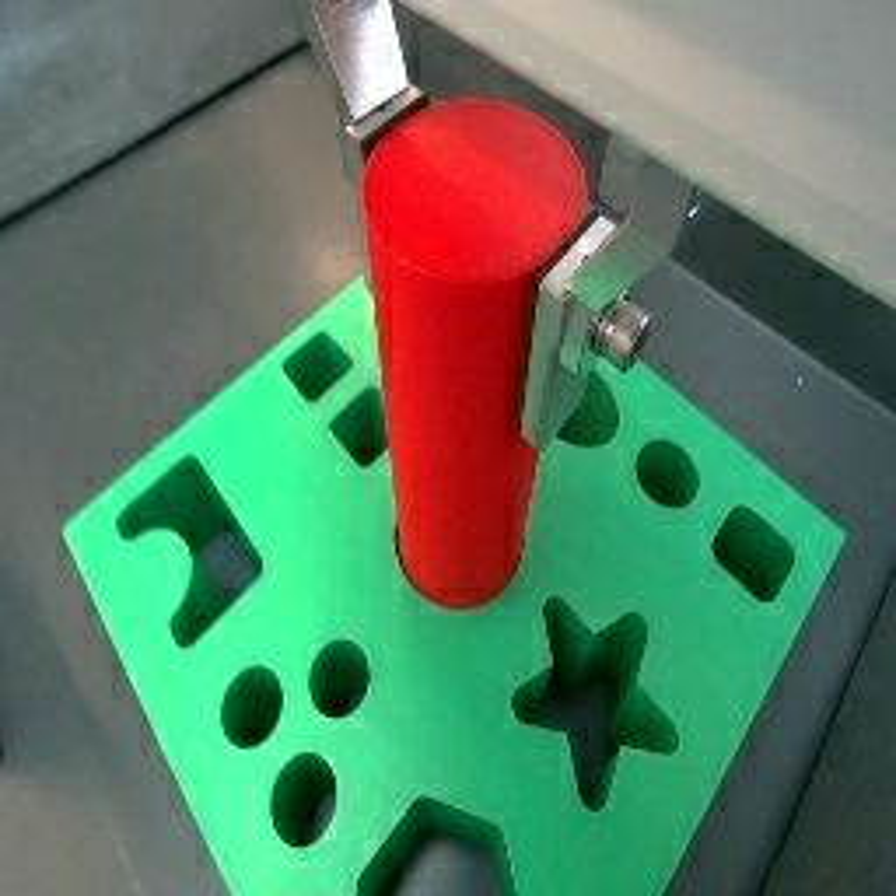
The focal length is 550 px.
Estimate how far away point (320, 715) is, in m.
0.19
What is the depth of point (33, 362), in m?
0.33
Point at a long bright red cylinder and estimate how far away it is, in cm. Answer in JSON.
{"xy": [463, 204], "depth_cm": 11.8}
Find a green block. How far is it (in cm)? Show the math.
Position in the image: (302, 652)
Edges: (129, 469), (723, 776)
Size in pixels = √((723 − 129)² + (776 − 469)²) = 669 px
Physical size ≈ 25.0 cm
Depth = focal length × physical size ÷ size in pixels = 550 × 25.0 ÷ 669 = 20.6 cm
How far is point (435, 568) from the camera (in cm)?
18.7
